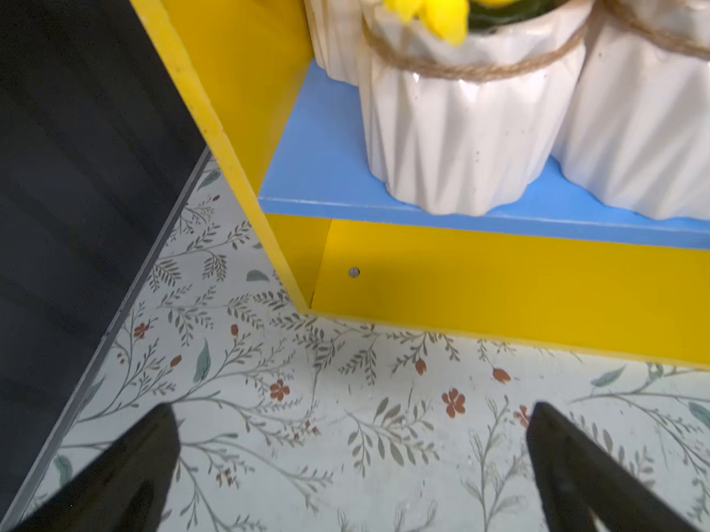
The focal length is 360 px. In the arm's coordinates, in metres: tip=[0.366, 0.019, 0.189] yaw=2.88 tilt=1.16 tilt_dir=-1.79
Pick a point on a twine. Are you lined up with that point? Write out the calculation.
Twine: at (475, 72)
Going straight down, the gripper lands at: (377, 485)
Gap right in the image ~ 0.045 m
Gap up in the image ~ 0.087 m
Image right, in the arm's axes = (cos(yaw), sin(yaw)) = (cos(2.88), sin(2.88)) = (-0.966, 0.259)
Image up, in the arm's axes = (-sin(yaw), cos(yaw)) = (-0.259, -0.966)
Move = gap right * image right + gap up * image up = 0.045 * (-0.966, 0.259) + 0.087 * (-0.259, -0.966) = (-0.066, -0.072) m
Target = tip + move = (0.366, 0.019) + (-0.066, -0.072) = (0.300, -0.053) m
Distance to move = sqrt((-0.066)**2 + (-0.072)**2) = 0.098 m
Lined up (within 0.02 m)? 0.098 >= 0.02, so no
